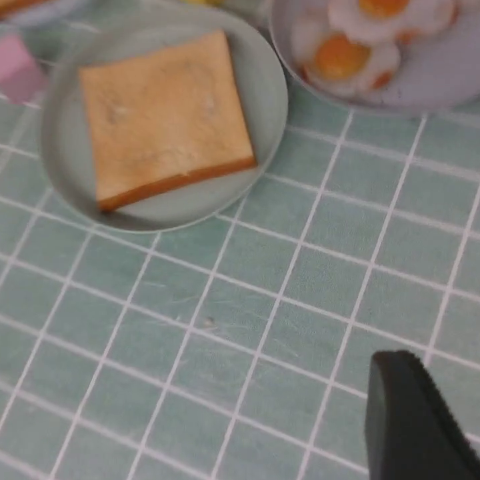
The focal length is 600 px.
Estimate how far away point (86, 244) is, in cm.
45.1
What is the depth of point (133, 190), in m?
0.429
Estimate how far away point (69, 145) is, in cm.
48.6
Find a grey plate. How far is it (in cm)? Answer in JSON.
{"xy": [163, 27], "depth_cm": 51.0}
